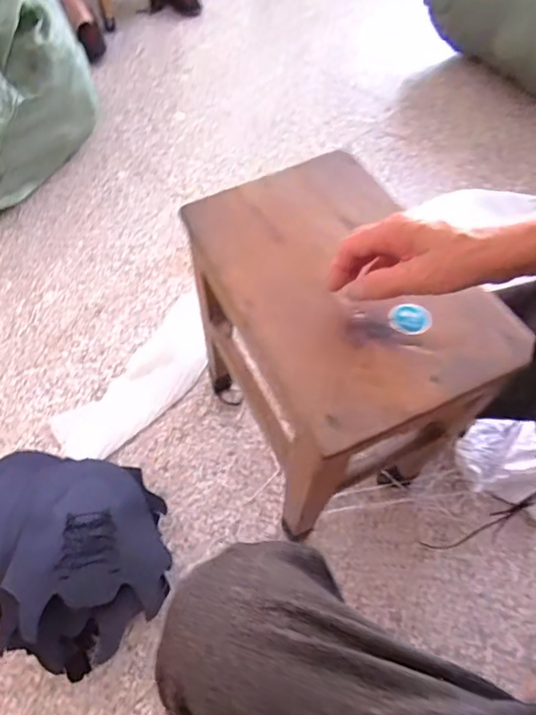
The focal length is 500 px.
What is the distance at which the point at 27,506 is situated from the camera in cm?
68.7

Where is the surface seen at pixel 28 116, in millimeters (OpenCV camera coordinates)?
(-566, -569, 1087)

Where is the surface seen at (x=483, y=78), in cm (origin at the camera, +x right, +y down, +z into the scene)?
(55.0, -72.5, 133.5)

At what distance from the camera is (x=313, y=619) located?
0.344 m

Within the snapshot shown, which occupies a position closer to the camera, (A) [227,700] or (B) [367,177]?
(A) [227,700]

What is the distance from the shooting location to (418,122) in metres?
1.269

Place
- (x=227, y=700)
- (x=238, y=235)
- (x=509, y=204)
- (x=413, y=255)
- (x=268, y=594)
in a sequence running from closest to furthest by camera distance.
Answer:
(x=227, y=700), (x=268, y=594), (x=413, y=255), (x=238, y=235), (x=509, y=204)

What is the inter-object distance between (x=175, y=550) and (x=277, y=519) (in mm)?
162

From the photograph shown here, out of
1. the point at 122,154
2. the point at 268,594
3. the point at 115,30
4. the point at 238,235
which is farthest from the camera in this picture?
the point at 115,30

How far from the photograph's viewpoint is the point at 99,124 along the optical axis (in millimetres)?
1286

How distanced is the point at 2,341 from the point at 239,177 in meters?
0.665

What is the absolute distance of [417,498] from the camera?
81.1 cm

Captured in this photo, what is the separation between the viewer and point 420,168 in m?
1.196

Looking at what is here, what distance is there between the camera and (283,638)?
0.324 metres

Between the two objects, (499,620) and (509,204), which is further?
(509,204)

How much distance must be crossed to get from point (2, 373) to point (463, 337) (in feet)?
2.646

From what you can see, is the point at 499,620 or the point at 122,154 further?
the point at 122,154

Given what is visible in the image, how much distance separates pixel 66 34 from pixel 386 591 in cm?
126.7

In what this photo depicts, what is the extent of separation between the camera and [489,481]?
2.564ft

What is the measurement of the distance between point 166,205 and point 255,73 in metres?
0.582

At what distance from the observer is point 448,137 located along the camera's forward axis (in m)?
1.246

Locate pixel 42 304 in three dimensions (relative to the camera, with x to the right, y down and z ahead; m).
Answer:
(-0.470, -0.112, 0.987)

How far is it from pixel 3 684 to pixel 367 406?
2.102 feet
